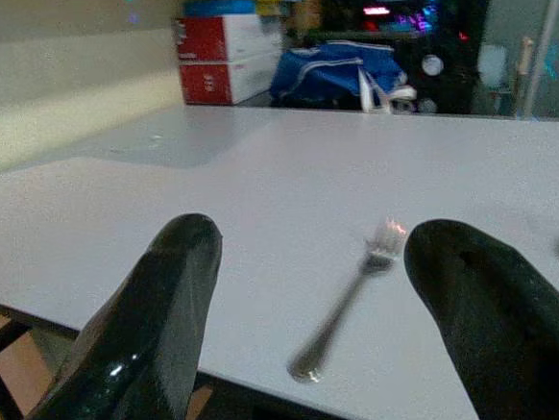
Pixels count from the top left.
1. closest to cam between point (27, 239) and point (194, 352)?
That's point (194, 352).
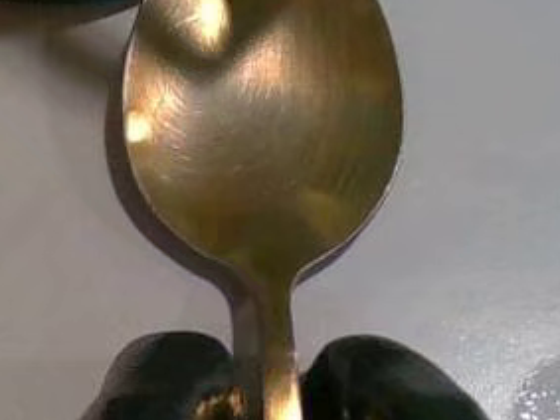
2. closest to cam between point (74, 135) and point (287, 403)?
That's point (287, 403).
